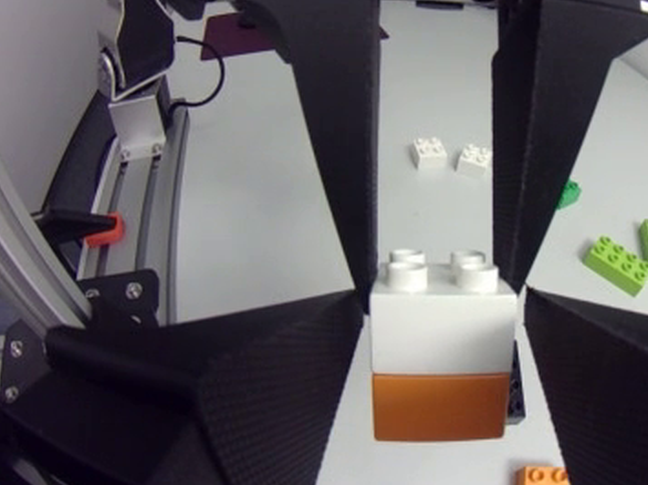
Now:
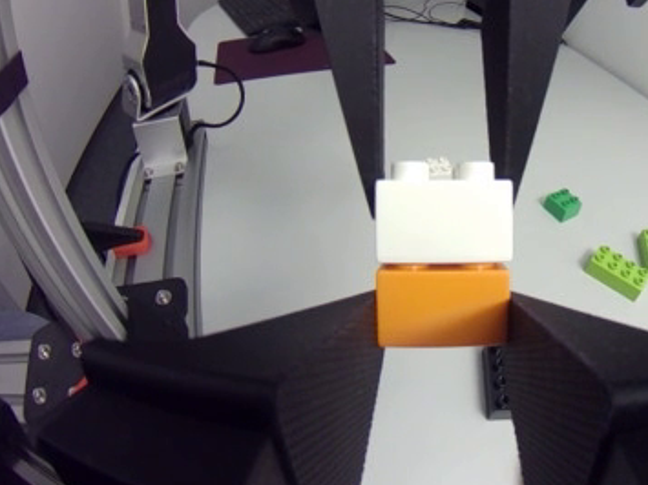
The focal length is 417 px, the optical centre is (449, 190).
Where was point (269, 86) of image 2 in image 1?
[252, 64]
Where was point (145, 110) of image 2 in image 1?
[119, 90]
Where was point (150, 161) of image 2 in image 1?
[127, 142]
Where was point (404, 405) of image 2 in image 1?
hidden
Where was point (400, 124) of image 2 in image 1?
[392, 104]
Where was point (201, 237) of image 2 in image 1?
[179, 224]
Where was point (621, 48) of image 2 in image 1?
hidden
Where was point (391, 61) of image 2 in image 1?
[385, 38]
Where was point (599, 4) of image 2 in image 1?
out of view
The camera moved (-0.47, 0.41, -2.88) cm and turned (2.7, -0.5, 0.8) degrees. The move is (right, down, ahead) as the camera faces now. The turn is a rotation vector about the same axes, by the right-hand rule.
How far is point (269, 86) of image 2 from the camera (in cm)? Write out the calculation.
In image 1: (252, 64)
Lens distortion: too large to triangulate
Depth by eye ≈ 64.4 cm
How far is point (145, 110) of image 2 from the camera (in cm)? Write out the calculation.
In image 1: (119, 90)
Lens distortion: too large to triangulate
Depth by eye ≈ 33.4 cm
